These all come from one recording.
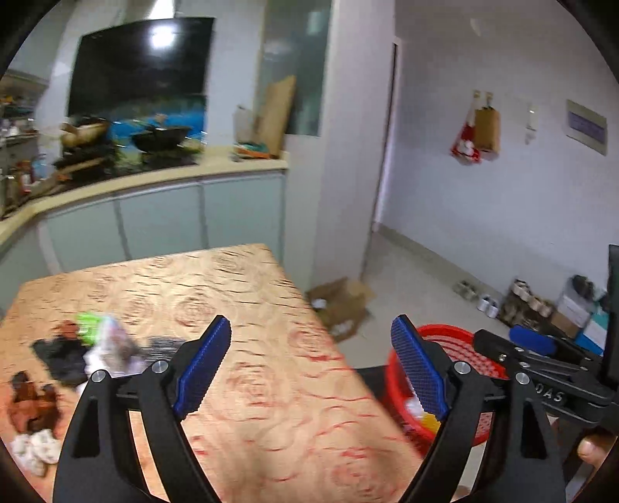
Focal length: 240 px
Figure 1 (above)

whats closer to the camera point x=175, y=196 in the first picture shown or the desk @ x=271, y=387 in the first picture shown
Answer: desk @ x=271, y=387 in the first picture shown
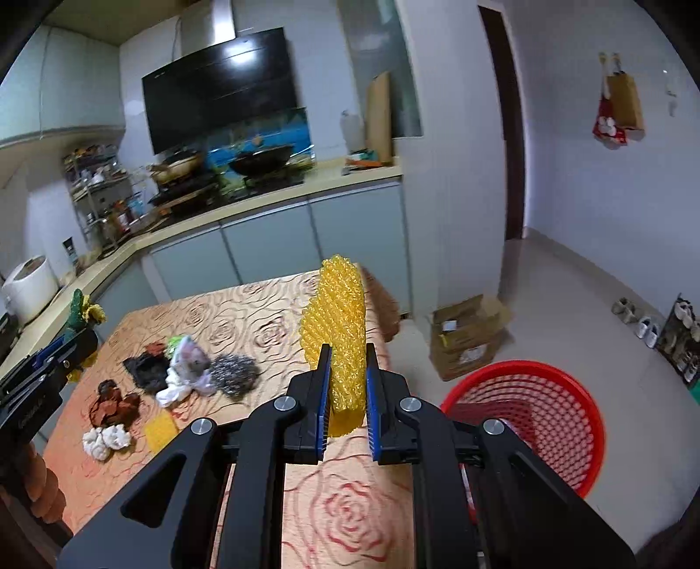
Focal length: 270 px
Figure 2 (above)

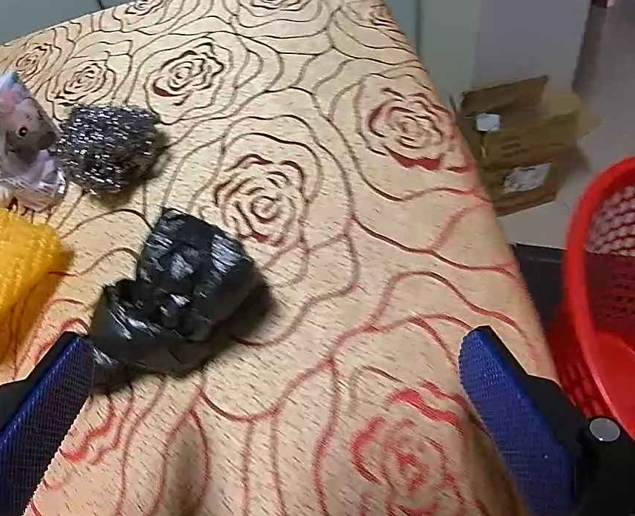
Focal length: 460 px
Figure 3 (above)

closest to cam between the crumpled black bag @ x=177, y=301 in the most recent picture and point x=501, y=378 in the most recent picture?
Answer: point x=501, y=378 in the most recent picture
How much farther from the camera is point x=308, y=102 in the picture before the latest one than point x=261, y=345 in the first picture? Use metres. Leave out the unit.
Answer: 0.951
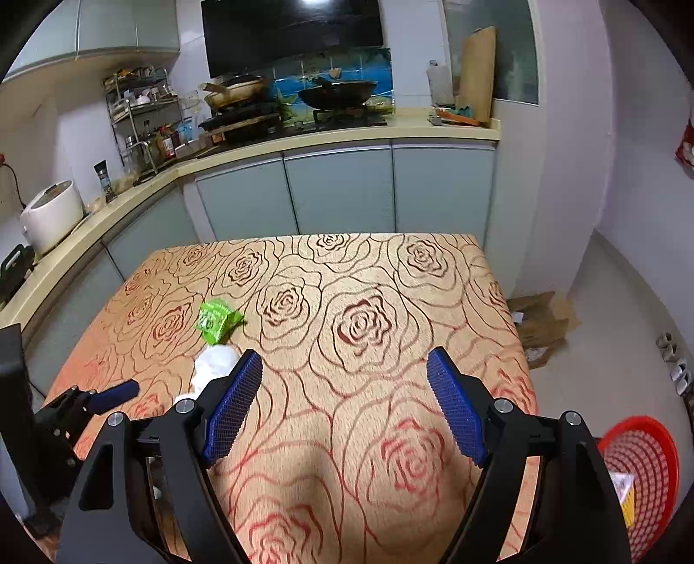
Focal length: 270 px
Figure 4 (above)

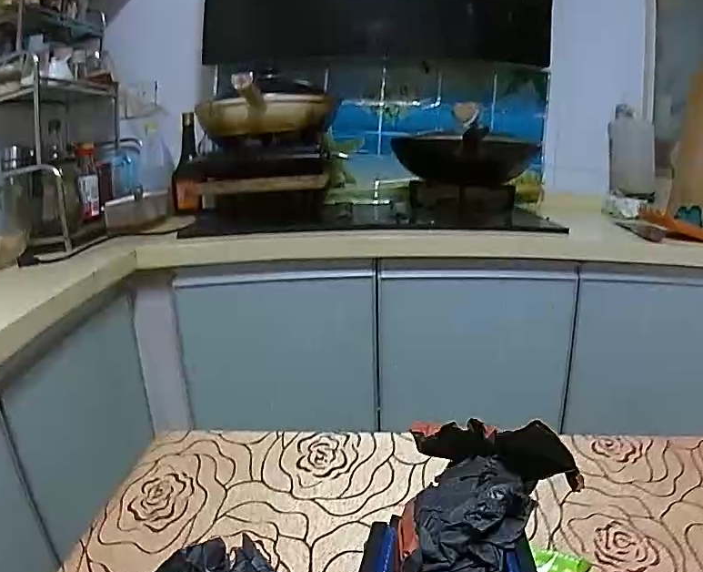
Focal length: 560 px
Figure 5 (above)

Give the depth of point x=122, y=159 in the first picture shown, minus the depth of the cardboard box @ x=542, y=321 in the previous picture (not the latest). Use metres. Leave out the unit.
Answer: 0.223
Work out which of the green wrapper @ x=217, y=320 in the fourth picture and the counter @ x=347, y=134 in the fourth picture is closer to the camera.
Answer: green wrapper
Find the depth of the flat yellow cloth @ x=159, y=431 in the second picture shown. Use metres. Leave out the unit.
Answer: 0.236
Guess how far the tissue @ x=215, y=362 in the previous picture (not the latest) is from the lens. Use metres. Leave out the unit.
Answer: 0.214
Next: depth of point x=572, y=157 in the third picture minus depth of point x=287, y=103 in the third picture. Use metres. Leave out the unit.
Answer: 0.841
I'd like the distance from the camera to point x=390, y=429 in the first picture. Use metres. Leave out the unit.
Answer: 0.182
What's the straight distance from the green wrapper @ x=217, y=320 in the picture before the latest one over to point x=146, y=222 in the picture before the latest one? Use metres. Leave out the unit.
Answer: 0.693
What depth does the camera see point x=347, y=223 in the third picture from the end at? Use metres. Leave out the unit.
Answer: 0.209
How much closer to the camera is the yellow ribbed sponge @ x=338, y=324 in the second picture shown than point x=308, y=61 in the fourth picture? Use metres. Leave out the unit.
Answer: 0.851
